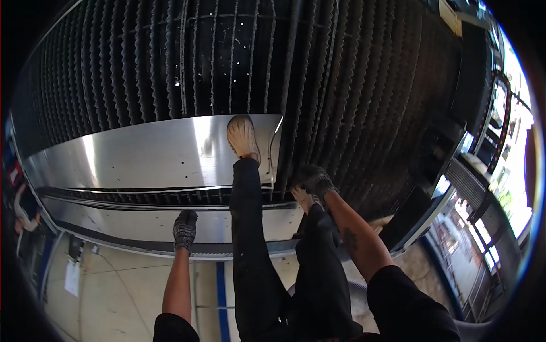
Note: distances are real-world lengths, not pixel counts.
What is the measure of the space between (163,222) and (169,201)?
187mm

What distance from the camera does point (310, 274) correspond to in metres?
0.425

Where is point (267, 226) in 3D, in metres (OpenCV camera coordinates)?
(-0.026, 0.444, 1.308)

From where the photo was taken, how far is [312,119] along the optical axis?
84.8 cm

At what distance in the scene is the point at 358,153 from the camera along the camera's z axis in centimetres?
103.0

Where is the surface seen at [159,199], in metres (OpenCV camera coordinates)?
(-0.740, 0.205, 0.979)

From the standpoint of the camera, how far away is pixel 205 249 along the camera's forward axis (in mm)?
1519

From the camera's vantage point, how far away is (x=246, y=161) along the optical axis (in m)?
0.752

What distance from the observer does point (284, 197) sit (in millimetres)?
1146

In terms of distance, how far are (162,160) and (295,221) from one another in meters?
0.977

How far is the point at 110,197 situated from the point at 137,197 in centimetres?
29.8

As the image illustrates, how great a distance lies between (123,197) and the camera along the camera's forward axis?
0.915m

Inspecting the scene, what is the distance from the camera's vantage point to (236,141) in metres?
0.746

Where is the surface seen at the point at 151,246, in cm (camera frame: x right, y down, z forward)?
(-120.6, 78.4, 132.7)

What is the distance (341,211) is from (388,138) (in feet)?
3.129

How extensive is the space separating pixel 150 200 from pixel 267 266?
0.974 metres

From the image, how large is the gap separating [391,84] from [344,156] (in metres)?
0.545

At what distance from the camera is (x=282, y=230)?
4.340 feet
